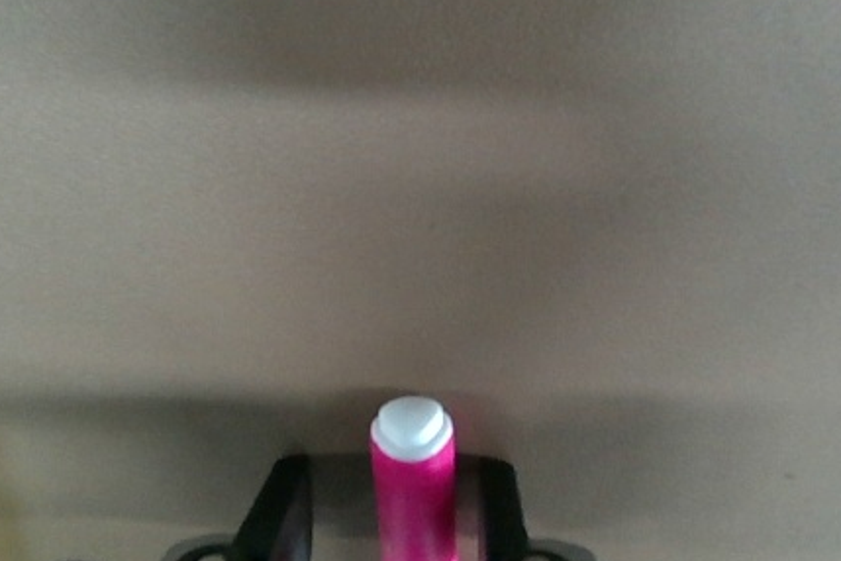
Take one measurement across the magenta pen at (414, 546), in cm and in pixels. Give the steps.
Real size ~ 1.5 cm
Edge pixels: (380, 550), (458, 543)
Size in the image = sqrt((458 - 380)**2 + (550 - 543)**2) = 78 px
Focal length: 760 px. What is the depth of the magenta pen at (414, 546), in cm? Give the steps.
Distance = focal length * real size / size in the image = 760 * 1.5 / 78 = 14.6 cm
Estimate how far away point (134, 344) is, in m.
0.14
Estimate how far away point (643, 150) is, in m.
0.13
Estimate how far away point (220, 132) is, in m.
0.13
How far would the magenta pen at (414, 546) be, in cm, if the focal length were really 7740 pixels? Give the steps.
Distance = focal length * real size / size in the image = 7740 * 1.5 / 78 = 148.8 cm
